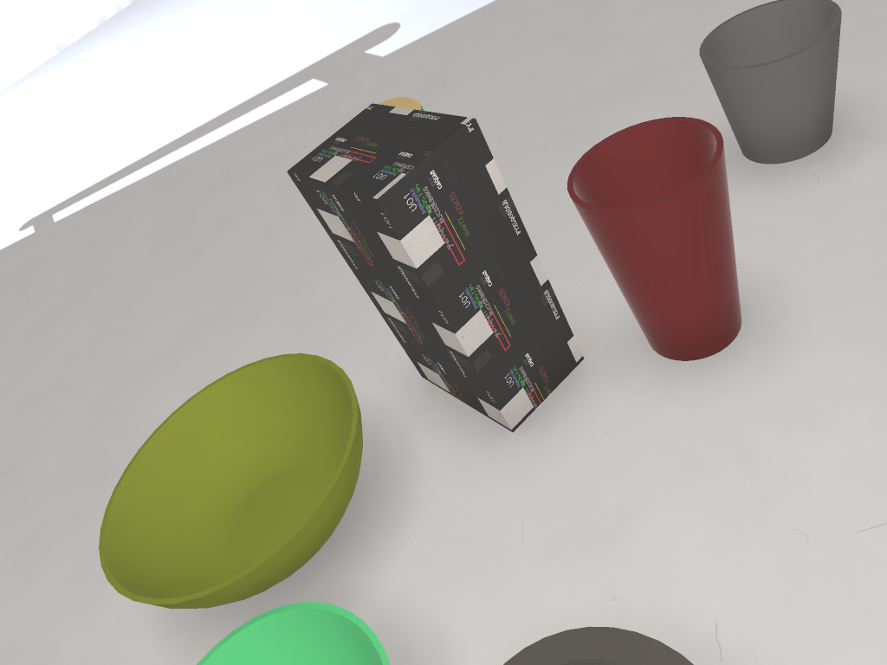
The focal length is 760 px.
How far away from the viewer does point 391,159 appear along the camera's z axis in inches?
13.79

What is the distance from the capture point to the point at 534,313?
0.407 metres

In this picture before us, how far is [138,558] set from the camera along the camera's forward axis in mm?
428

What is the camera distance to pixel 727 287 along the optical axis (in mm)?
380

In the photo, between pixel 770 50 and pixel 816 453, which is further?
pixel 770 50

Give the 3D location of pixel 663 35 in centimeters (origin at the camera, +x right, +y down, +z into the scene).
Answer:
(20.0, -26.9, 69.0)

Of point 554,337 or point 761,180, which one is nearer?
point 554,337

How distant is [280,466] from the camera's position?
0.484 metres

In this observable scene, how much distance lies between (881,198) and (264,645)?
1.351 ft

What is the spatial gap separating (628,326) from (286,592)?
246 mm

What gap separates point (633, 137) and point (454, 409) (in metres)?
0.187

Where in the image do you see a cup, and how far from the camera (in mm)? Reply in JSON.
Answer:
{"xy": [780, 90], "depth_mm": 450}

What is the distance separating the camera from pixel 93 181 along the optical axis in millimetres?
1142

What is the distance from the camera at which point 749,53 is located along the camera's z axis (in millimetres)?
505

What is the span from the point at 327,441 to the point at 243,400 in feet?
0.216

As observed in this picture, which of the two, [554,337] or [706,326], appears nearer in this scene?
[706,326]

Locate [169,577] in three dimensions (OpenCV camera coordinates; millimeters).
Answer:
(-153, 137, 424)

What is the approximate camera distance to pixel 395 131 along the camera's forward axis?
0.371m
